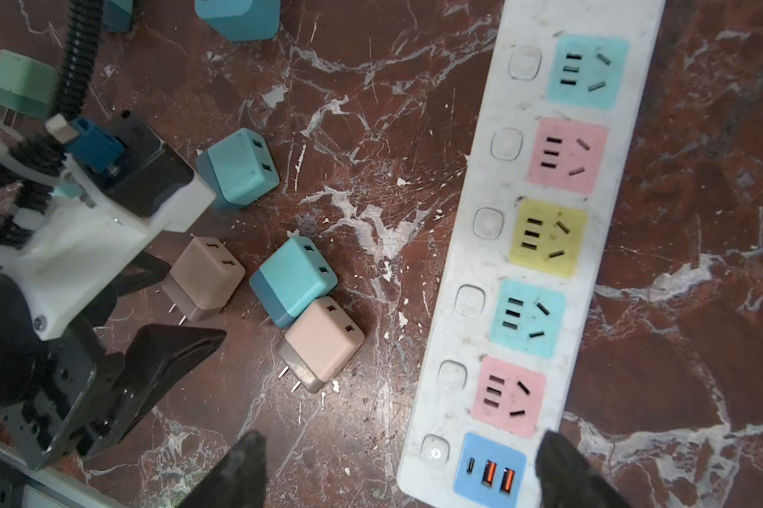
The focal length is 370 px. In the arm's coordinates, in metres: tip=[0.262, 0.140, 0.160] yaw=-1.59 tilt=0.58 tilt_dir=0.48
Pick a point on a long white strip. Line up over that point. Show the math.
Long white strip: pixel (539, 247)
Where the gripper would land: (458, 339)
Gap right in the picture ≈ 0.044 m
Gap up in the picture ≈ 0.049 m
Picture right, in the arm's axes = (cos(yaw), sin(yaw)) = (cos(-1.59), sin(-1.59)) = (-0.019, -1.000)
Picture up, in the arm's axes = (-sin(yaw), cos(yaw)) = (1.000, -0.019)
Move = gap right · picture right + gap up · picture up = 0.044 · (-0.019, -1.000) + 0.049 · (1.000, -0.019) = (0.048, -0.045) m
Target = tip + move = (0.262, 0.140) + (0.048, -0.045) = (0.310, 0.095) m
Distance to move = √(0.048² + (-0.045)²) = 0.066 m
Lined up to begin with (within 0.02 m)? 0.066 ≥ 0.02, so no
